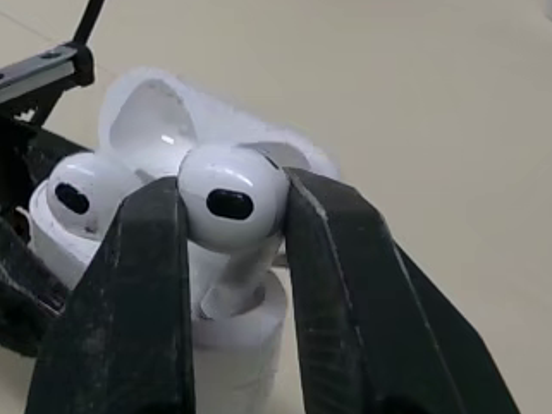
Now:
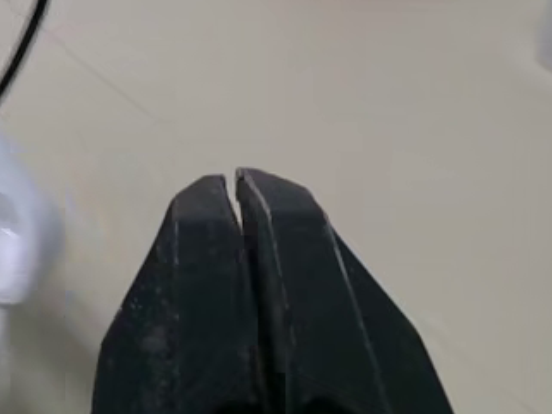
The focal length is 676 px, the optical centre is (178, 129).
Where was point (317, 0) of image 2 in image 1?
out of view
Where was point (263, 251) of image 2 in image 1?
on the gripper
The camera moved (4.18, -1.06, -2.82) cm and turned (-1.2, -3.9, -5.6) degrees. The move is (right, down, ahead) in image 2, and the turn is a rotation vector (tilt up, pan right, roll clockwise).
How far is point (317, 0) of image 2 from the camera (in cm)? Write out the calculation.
Same point in image 1: out of view, so can't triangulate
Depth by eye ≈ 55.6 cm
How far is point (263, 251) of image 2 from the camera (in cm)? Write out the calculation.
Same point in image 1: it moves with the camera, so can't triangulate
Depth by eye ≈ 7.3 cm
